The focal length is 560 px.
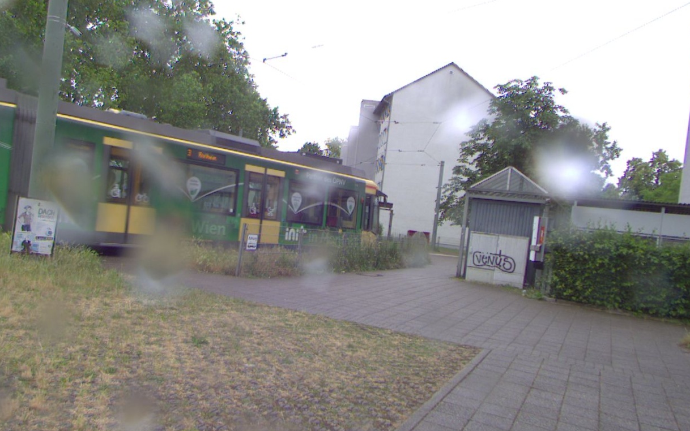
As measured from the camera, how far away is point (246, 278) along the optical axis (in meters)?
11.6

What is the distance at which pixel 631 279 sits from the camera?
12491mm

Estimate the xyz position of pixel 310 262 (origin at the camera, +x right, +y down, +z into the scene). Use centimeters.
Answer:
(-93, 118, 1445)

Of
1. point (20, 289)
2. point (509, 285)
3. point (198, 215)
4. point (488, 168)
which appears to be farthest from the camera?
point (488, 168)

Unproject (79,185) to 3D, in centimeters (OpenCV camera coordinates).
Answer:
(-607, -67, 1218)

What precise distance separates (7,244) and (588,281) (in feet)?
38.5

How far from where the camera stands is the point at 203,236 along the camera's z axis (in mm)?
14471

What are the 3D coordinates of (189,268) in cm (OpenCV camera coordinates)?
(-347, 113, 1214)

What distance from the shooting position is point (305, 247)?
14.2 m

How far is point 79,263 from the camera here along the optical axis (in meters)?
9.05

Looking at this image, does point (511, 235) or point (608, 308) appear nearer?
point (608, 308)

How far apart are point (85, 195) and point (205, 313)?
6.32 metres

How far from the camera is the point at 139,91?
127ft

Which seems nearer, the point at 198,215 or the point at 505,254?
the point at 198,215

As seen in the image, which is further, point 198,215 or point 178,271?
point 198,215

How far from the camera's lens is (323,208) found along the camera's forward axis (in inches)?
706

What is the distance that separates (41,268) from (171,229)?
19.5 feet

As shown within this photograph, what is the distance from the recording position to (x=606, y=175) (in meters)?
69.8

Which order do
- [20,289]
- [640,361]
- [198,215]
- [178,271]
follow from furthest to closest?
[198,215], [178,271], [640,361], [20,289]

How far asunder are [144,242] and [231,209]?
2808 millimetres

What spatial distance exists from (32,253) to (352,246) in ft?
33.0

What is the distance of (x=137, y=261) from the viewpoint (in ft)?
41.2

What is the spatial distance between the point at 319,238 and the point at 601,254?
8.14 meters
